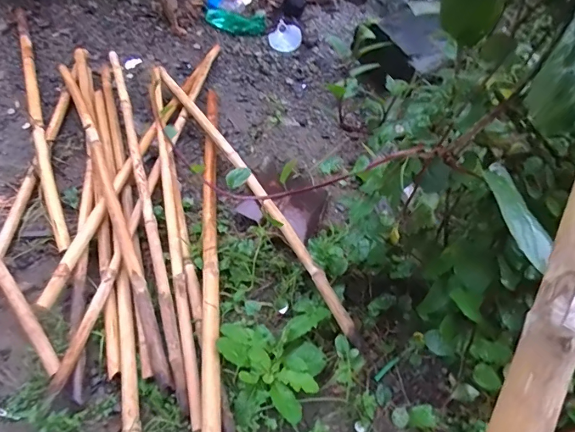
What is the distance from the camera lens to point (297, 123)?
4.949 feet

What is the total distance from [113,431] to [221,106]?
1.049 meters

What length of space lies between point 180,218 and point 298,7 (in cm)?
114.4

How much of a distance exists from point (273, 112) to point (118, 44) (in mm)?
783

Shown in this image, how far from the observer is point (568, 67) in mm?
383

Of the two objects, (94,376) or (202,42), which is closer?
(94,376)

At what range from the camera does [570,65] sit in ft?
1.254

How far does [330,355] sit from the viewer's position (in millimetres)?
1025

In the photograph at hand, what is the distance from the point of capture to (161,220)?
3.858 ft

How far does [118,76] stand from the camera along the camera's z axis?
143.6cm

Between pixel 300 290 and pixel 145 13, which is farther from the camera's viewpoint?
pixel 145 13

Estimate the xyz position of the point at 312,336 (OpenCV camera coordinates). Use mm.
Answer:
(60, 288, 1032)

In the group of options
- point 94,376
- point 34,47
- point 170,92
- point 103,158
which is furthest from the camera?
point 34,47

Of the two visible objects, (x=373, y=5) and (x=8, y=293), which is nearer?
(x=8, y=293)

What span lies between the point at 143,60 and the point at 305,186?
92.0 centimetres

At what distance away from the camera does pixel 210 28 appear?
1796 mm

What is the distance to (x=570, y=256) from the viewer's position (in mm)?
270

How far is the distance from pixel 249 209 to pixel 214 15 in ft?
3.330

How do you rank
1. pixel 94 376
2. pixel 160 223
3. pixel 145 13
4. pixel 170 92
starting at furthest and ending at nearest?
pixel 145 13 → pixel 170 92 → pixel 160 223 → pixel 94 376

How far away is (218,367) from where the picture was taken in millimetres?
946

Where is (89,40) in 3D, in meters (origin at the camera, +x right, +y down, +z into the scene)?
(-0.802, -0.706, 1.746)

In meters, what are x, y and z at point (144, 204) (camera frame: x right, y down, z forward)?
(-0.387, -0.030, 1.166)

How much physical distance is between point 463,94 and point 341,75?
3.809 feet
